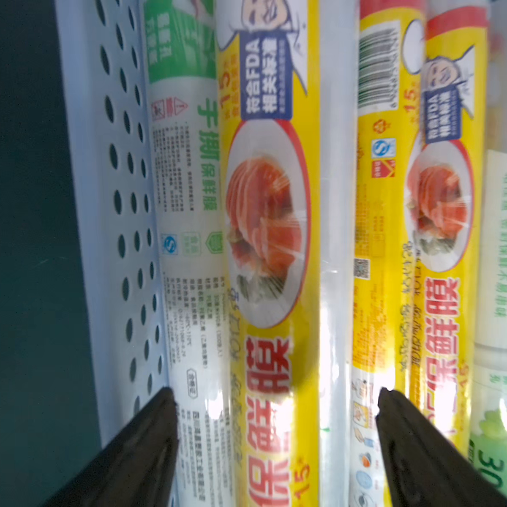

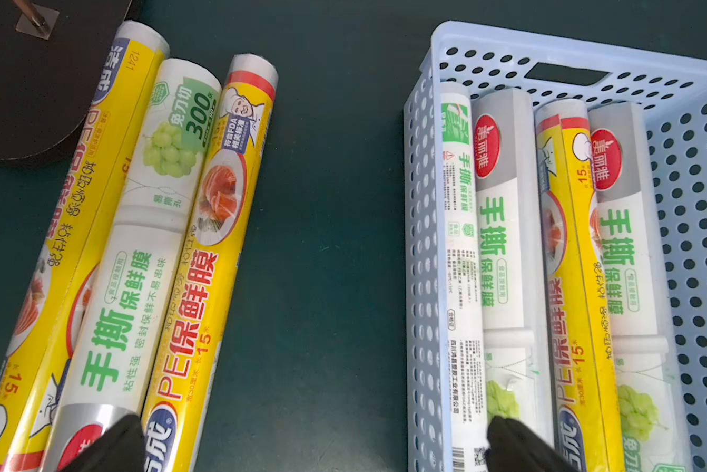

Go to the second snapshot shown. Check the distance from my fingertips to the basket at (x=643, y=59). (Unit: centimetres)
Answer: About 35.8 centimeters.
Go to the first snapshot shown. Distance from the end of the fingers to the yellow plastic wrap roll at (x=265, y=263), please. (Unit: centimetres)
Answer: The fingertips are 4.6 centimeters from the yellow plastic wrap roll at (x=265, y=263).
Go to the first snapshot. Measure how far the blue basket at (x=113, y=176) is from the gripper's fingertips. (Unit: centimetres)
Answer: I'd put it at 9.3 centimeters.
